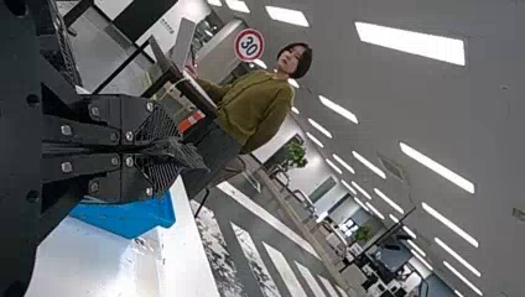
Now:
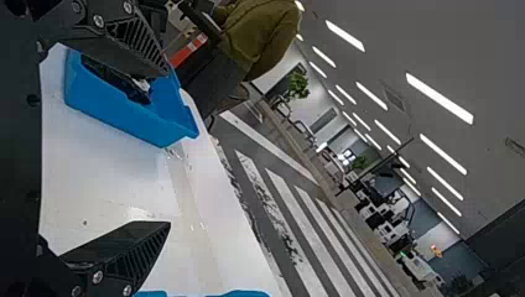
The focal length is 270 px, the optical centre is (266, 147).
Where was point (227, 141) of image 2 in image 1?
[222, 213]
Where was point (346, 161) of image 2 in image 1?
[348, 232]
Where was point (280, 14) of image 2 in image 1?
[274, 91]
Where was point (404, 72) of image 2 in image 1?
[398, 142]
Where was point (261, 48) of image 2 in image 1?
[257, 123]
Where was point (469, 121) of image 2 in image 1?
[471, 191]
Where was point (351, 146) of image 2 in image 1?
[352, 216]
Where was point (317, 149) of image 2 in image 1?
[317, 219]
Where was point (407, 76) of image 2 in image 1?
[402, 145]
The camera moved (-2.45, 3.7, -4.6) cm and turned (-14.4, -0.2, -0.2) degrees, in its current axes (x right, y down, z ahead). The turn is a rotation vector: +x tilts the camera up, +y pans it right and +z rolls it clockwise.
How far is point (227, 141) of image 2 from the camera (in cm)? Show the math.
Match in image 1: (222, 213)
Lens distortion: small
With the camera's turn undone = (222, 213) rotated by (14.4, 0.2, 0.2) degrees = (224, 144)
Parallax in x = 224 − 227 = -3 px, too small to triangulate
Depth by eye ≈ 349.3 cm
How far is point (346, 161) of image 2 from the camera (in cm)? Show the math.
Match in image 1: (348, 232)
Lens distortion: small
With the camera's turn undone = (348, 232) rotated by (14.4, 0.2, 0.2) degrees = (345, 162)
Parallax in x = 345 − 346 = -1 px, too small to triangulate
Depth by eye ≈ 673.3 cm
